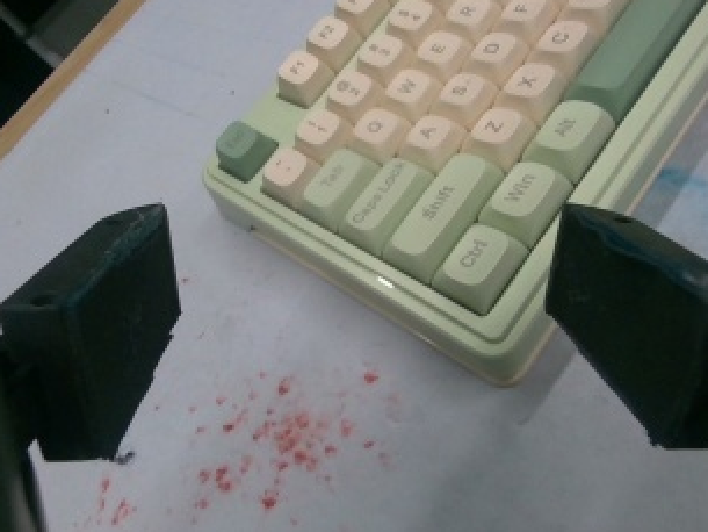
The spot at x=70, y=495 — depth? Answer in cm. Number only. 18.7
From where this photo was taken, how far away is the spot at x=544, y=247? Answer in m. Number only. 0.140
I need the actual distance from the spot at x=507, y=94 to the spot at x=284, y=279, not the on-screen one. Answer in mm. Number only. 104
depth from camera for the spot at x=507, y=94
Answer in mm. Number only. 159
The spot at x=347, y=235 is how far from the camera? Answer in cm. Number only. 16.3
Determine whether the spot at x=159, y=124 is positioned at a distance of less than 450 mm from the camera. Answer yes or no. Yes.
